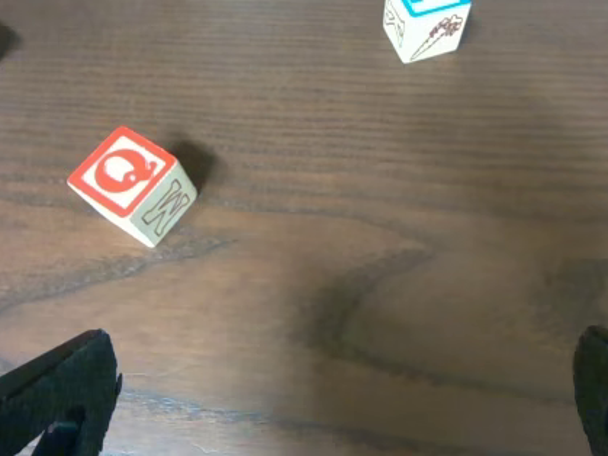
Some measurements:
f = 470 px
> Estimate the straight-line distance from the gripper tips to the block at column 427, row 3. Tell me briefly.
The distance separating the block at column 427, row 3 from the fingertips is 17 centimeters.
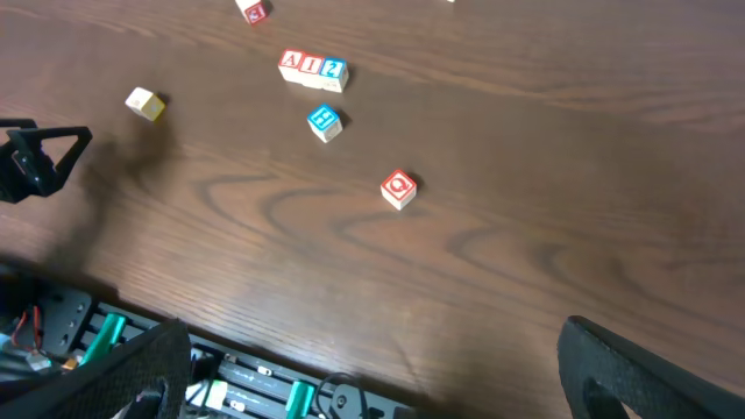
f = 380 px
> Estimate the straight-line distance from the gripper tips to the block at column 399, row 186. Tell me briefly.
The distance separating the block at column 399, row 186 from the fingertips is 34 centimeters.
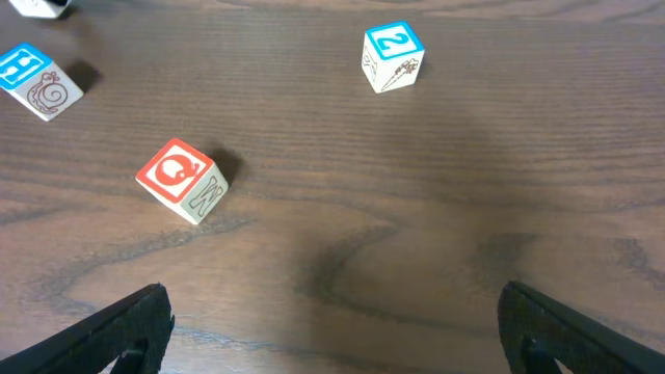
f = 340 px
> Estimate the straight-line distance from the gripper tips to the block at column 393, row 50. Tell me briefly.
The distance separating the block at column 393, row 50 from the fingertips is 17 centimeters.
